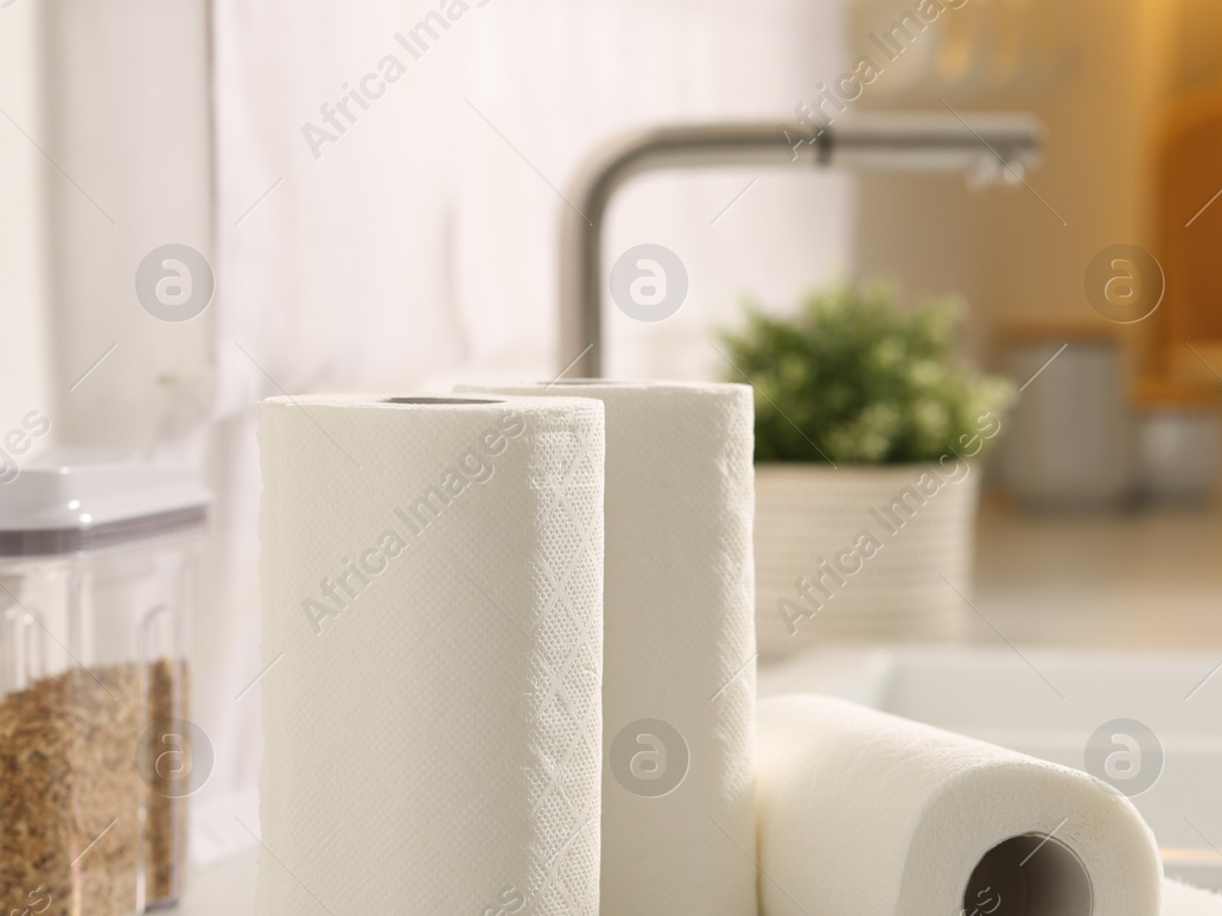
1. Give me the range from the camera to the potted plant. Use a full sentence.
Looking through the camera, the potted plant is about 1.76 m away.
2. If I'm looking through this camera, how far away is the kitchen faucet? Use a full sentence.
The kitchen faucet sits 1.56 m from the camera.
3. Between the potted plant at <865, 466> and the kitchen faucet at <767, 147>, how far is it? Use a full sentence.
Taking depth into account, the kitchen faucet at <767, 147> and the potted plant at <865, 466> are 0.26 m apart.
